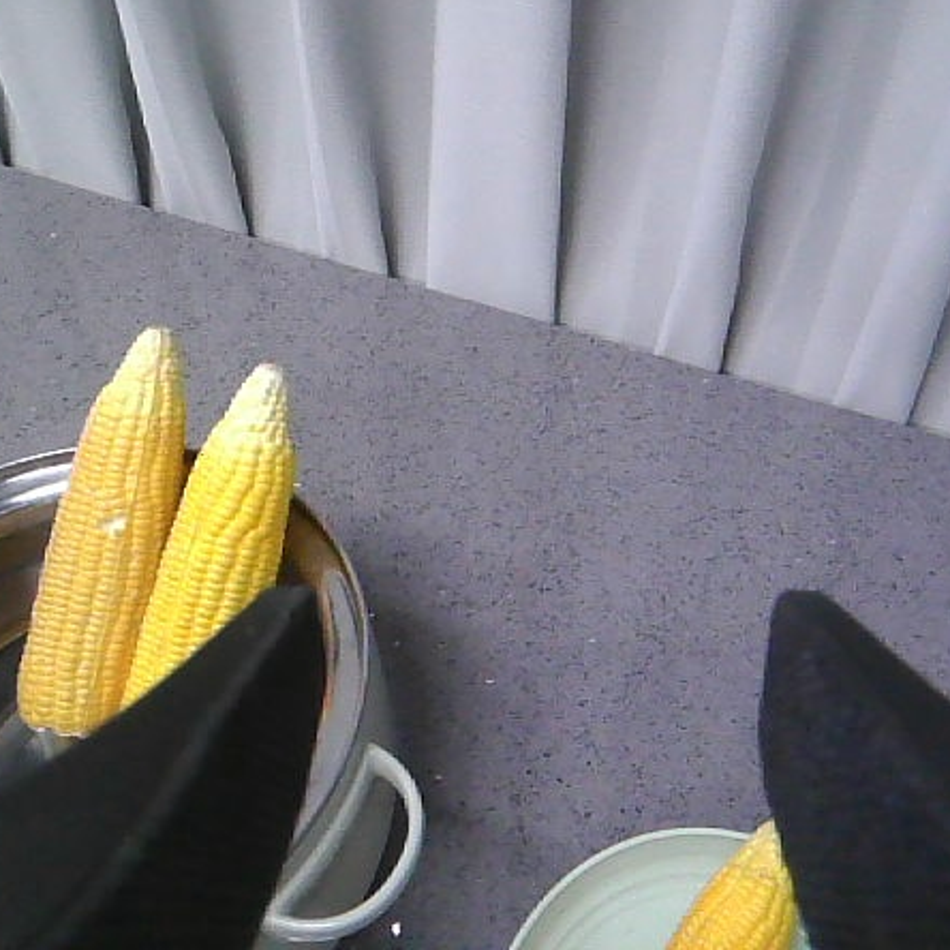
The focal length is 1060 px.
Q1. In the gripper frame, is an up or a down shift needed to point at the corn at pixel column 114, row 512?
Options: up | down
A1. down

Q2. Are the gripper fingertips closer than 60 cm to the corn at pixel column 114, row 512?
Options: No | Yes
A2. Yes

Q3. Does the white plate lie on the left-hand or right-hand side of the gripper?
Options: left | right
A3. right

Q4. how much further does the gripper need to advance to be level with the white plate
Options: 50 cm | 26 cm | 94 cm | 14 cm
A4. 26 cm

